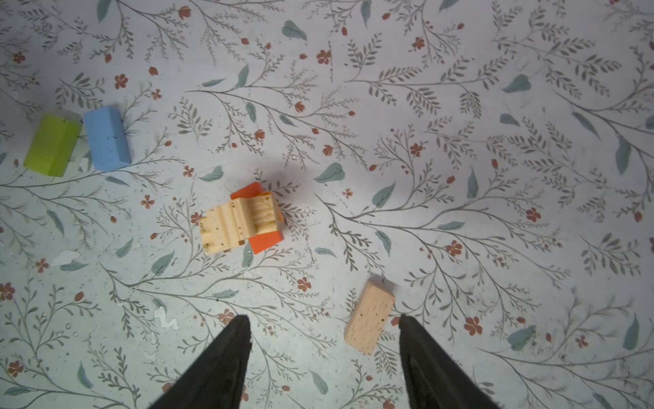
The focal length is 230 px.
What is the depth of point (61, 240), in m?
0.253
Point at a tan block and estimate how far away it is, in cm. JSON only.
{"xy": [370, 321], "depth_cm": 22.6}
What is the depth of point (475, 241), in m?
0.243
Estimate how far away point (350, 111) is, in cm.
25.5
